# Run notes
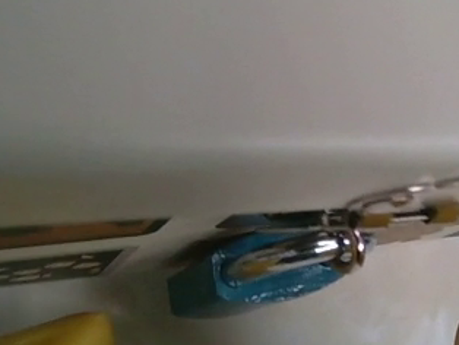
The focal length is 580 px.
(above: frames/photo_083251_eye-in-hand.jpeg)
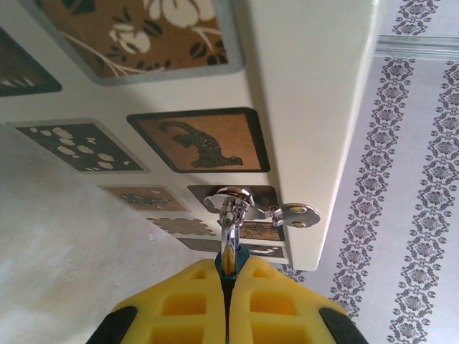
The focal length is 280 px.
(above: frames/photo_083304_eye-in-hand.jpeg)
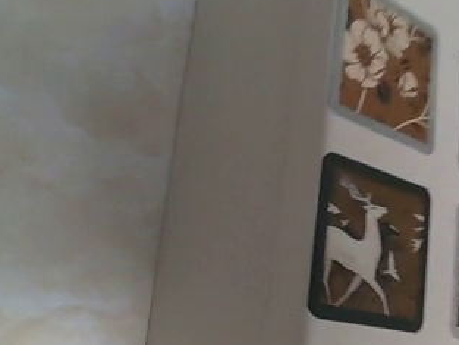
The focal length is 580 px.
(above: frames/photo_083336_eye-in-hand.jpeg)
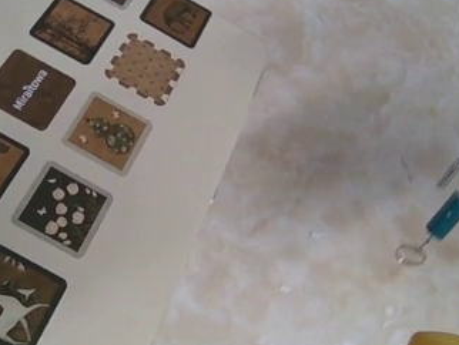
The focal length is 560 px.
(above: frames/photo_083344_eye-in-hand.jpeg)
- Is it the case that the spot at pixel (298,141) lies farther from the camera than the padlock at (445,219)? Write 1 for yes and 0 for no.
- 1
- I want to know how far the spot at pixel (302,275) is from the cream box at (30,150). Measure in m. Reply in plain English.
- The distance is about 0.219 metres.
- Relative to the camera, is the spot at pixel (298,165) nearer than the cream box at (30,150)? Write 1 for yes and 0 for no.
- 0
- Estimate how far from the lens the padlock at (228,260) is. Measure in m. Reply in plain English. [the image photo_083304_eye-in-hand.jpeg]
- Looks like 0.085 metres.
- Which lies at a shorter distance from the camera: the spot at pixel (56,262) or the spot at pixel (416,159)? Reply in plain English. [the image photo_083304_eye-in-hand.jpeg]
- Going with the spot at pixel (56,262).
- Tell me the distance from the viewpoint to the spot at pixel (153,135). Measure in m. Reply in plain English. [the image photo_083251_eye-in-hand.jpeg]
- About 0.038 metres.
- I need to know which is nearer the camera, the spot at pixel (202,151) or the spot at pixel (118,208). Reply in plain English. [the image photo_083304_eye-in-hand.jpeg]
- Going with the spot at pixel (202,151).
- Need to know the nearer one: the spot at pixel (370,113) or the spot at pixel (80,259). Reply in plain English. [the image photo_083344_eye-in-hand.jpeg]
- Going with the spot at pixel (80,259).
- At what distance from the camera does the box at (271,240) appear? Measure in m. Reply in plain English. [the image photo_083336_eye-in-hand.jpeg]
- Close to 0.142 metres.
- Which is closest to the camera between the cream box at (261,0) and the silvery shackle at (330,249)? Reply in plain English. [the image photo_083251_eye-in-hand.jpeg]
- Going with the cream box.
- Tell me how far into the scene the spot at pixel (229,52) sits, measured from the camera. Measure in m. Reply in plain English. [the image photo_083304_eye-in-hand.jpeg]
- Close to 0.050 metres.
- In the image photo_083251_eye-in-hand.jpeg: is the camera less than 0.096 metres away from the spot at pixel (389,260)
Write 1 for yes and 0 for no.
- 0
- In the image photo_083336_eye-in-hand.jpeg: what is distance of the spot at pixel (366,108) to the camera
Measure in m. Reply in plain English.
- Its depth is about 0.145 metres.
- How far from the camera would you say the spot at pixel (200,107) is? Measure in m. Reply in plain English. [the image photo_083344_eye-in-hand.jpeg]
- Close to 0.328 metres.
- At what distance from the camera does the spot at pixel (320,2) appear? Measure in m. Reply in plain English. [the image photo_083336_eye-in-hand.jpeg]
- Maybe 0.151 metres.
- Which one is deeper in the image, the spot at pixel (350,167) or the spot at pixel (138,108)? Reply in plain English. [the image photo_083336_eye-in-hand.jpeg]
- The spot at pixel (138,108) sits farther back.
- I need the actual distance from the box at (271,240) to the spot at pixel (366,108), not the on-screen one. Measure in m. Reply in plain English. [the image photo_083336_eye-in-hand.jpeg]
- 0.041 metres
